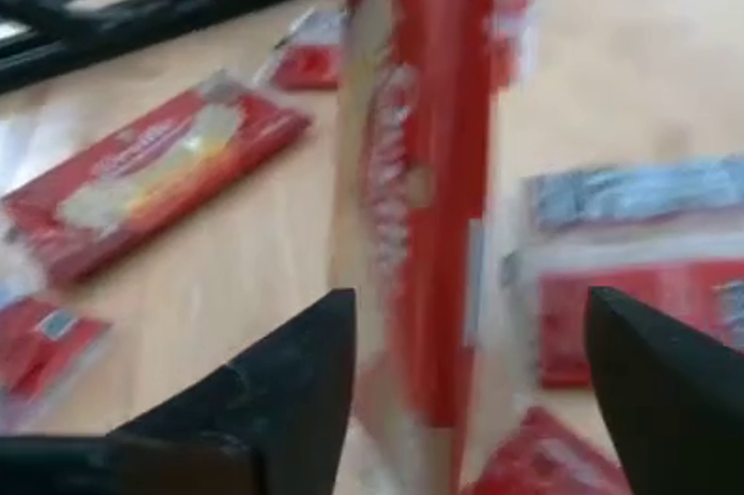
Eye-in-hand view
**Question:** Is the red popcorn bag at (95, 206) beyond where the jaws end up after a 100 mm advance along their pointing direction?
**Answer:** Yes.

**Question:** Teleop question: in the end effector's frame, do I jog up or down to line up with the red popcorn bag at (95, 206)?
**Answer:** Down.

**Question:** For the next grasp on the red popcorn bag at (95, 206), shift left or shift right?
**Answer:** Left.

